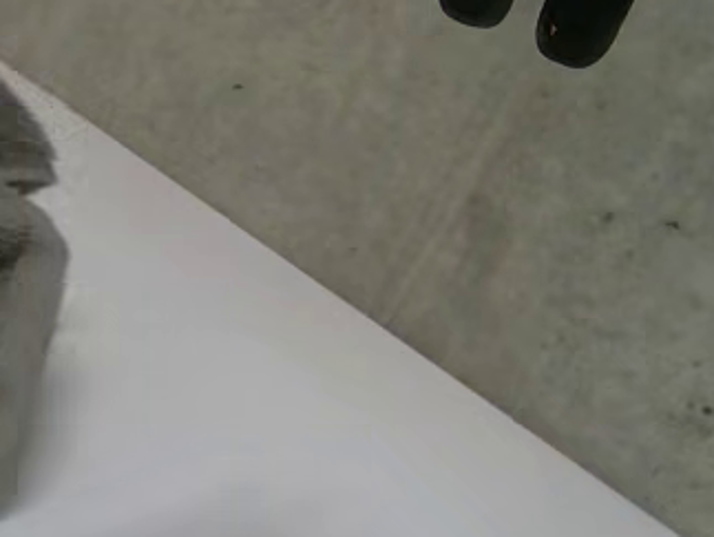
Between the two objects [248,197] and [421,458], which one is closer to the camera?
[421,458]

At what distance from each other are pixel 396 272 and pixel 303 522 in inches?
10.05

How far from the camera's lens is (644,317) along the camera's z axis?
0.601 metres

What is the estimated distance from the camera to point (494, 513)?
53.4 cm

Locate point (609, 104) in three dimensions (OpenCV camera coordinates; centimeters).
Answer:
(16.4, -10.9, 60.4)

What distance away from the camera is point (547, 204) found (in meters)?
0.623

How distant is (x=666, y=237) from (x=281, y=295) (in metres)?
0.262

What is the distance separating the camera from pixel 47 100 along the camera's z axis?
2.622 feet

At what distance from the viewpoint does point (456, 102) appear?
2.125ft

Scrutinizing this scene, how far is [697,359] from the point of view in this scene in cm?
58.9

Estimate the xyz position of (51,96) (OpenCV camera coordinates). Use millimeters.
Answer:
(-295, -168, 809)

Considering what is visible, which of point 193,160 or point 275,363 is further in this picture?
point 193,160

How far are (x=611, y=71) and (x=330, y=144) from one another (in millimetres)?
211

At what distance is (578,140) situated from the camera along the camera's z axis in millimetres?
613

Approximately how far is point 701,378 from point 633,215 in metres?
0.111

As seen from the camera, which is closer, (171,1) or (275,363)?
(275,363)

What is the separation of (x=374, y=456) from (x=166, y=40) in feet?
1.396

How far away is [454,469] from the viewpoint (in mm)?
555

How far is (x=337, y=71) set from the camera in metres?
0.687

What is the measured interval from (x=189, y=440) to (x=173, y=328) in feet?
0.338

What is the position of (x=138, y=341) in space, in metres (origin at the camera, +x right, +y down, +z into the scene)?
(-0.136, 0.045, 0.530)
